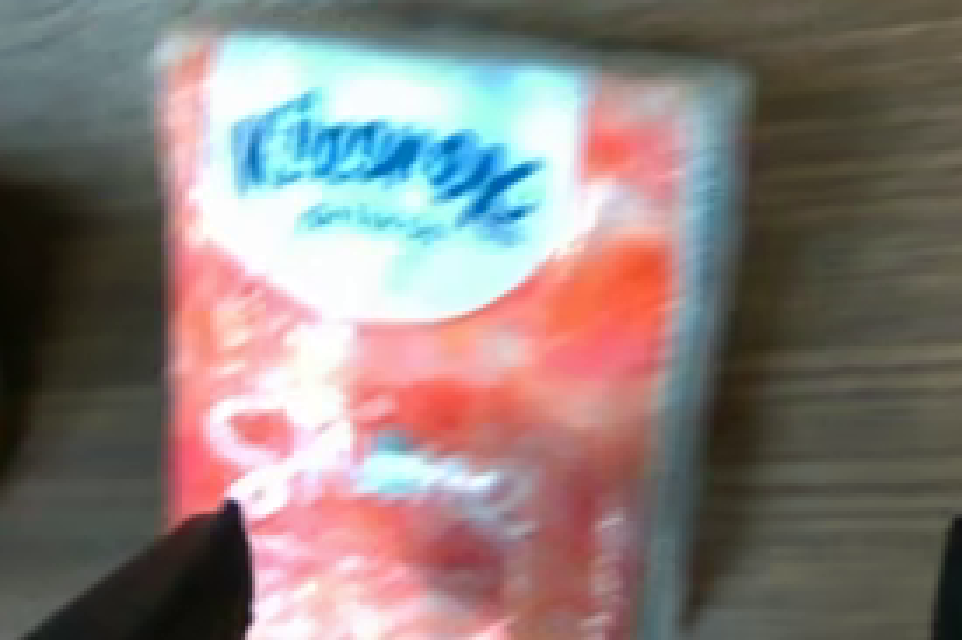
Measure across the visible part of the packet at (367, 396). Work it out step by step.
Actual size: about 5.4 cm
Edge pixels: (174, 376), (699, 432)
Size in pixels = sqrt((699 - 174)^2 + (432 - 376)^2) = 528 px
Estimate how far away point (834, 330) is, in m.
0.122
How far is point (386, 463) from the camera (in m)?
0.109
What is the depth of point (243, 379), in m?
0.112
